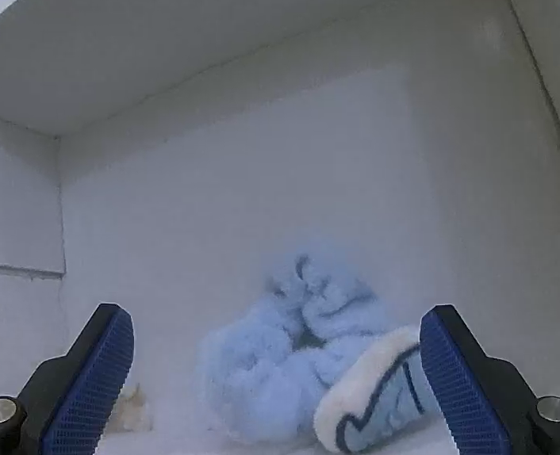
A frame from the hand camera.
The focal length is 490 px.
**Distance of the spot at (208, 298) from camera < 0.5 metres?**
Yes

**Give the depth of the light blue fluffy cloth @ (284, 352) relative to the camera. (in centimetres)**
19.9 centimetres

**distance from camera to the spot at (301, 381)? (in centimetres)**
19.2 centimetres

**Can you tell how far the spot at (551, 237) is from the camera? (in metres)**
0.195 metres

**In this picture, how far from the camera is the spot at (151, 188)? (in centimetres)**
29.8 centimetres

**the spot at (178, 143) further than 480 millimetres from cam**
No

